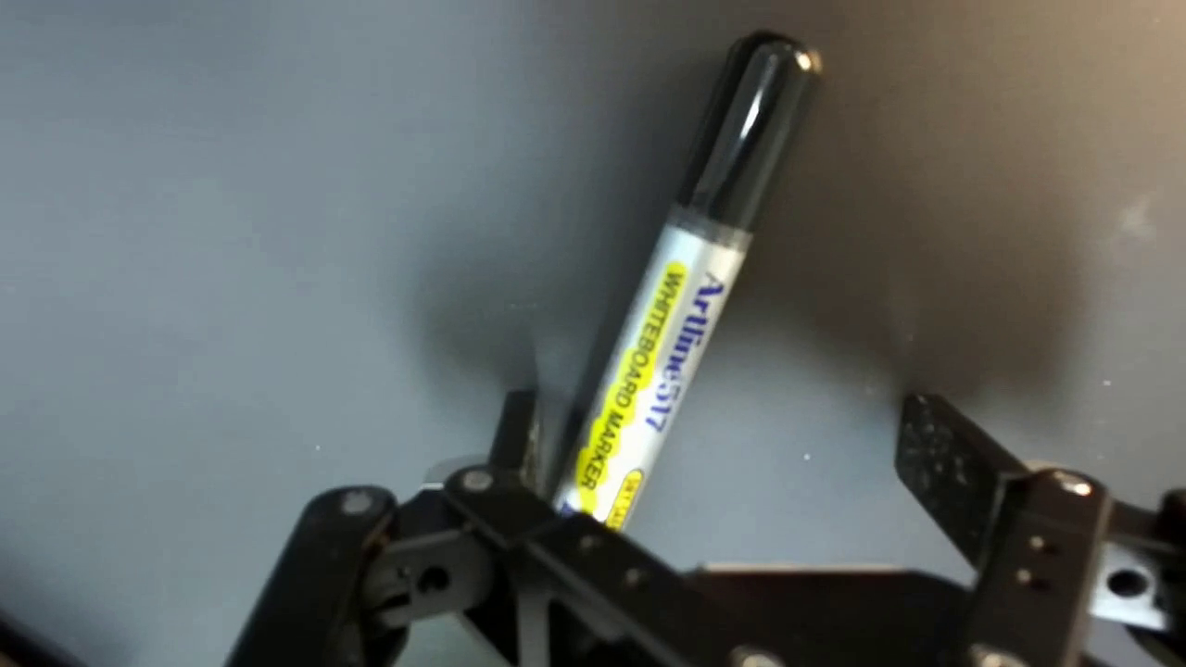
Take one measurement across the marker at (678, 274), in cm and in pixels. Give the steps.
Real size ~ 1.9 cm
Edge pixels: (647, 262), (728, 295)
Size in the image = sqrt((728 - 647)**2 + (295 - 262)**2) = 87 px
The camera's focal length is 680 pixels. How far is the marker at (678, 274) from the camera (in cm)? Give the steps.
Depth = focal length * real size / size in the image = 680 * 1.9 / 87 = 14.9 cm
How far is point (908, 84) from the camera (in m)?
0.142
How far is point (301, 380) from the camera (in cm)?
17.0
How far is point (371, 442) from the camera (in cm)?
17.4
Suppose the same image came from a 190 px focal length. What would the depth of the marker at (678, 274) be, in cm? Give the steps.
Depth = focal length * real size / size in the image = 190 * 1.9 / 87 = 4.1 cm
